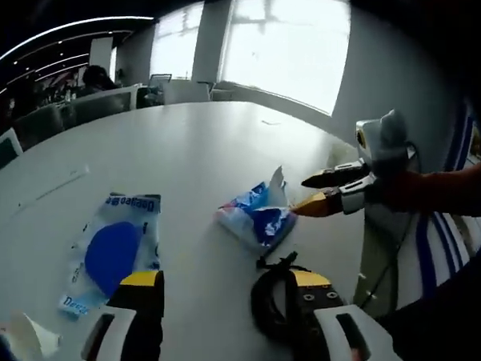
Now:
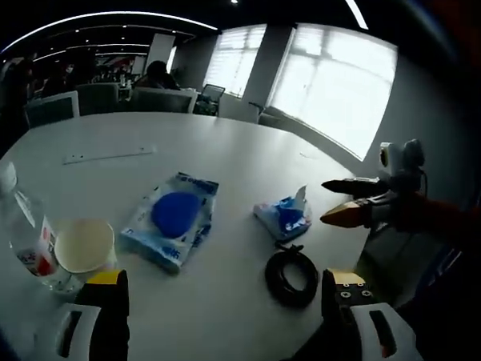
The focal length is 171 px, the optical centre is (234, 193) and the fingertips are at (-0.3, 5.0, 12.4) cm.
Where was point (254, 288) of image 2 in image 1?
[238, 329]
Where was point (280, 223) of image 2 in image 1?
[256, 233]
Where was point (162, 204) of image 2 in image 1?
[94, 249]
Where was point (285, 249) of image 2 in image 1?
[271, 267]
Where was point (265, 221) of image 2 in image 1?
[235, 232]
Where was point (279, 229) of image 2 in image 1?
[256, 240]
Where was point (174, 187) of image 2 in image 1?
[105, 218]
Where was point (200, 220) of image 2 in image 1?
[145, 257]
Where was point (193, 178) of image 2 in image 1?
[126, 198]
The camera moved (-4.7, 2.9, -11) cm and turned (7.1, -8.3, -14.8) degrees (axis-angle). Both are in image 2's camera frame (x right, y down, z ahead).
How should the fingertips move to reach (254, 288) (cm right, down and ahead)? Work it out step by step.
In image 1: (238, 329)
Lens distortion: too large to triangulate
Depth by eye ≈ 22.6 cm
Right of the camera ≈ 3.0 cm
Down from the camera ≈ 14.3 cm
From the fingertips = (right, down, depth) − fingertips = (3.0, 14.3, 22.6) − (-0.3, 5.0, 12.4) = (3.3, 9.3, 10.2) cm
Between the fingers? no
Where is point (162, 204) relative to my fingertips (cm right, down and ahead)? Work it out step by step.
In image 1: (94, 249)
Lens distortion: too large to triangulate
Depth by eye ≈ 29.1 cm
Right of the camera ≈ -13.1 cm
Down from the camera ≈ 2.1 cm
From the fingertips = (right, down, depth) − fingertips = (-13.1, 2.1, 29.1) − (-0.3, 5.0, 12.4) = (-12.8, -2.9, 16.7) cm
Between the fingers? no
